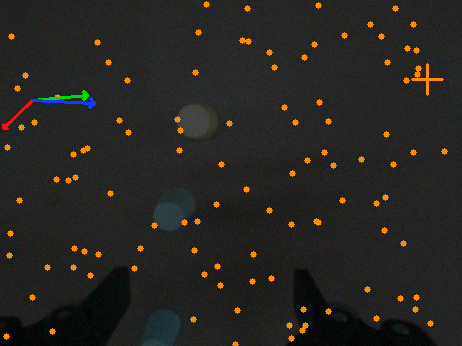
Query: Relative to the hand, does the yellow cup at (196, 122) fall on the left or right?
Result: left
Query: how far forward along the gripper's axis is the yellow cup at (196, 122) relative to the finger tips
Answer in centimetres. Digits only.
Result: 32.5
